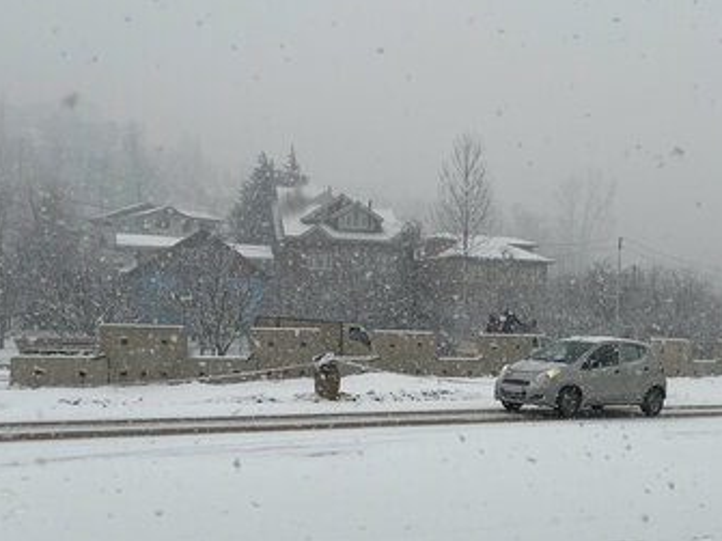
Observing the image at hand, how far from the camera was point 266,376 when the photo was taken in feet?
79.2

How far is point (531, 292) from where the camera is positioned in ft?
216

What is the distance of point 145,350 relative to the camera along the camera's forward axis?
2331cm

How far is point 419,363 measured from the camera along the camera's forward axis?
27.0 m

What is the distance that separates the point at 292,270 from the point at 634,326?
84.4ft

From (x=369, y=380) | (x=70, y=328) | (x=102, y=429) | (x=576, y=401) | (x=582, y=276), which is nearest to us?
(x=102, y=429)

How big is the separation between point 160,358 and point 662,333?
4812cm

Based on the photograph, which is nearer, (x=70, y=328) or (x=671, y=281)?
(x=70, y=328)

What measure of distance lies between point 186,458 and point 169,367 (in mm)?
12657

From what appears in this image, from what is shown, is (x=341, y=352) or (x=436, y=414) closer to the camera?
(x=436, y=414)

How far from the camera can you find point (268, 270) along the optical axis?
2451 inches

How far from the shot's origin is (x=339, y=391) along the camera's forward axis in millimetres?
20880

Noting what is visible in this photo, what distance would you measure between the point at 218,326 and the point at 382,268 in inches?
745

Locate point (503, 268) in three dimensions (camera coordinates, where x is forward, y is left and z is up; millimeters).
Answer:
(64808, -10576, 148)

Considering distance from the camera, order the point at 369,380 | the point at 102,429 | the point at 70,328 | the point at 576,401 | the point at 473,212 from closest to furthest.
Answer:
the point at 102,429, the point at 576,401, the point at 369,380, the point at 70,328, the point at 473,212

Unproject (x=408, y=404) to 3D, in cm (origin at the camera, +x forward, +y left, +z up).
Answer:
(2041, -111, -313)

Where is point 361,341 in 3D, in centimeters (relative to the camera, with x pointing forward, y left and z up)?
(3118, -2, -253)

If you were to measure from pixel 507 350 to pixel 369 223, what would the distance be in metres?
48.6

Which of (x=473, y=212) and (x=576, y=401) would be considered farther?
(x=473, y=212)

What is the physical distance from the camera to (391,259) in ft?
186

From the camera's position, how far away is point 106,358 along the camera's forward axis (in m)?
22.8

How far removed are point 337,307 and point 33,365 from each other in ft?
101

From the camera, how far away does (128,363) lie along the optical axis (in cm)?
2307
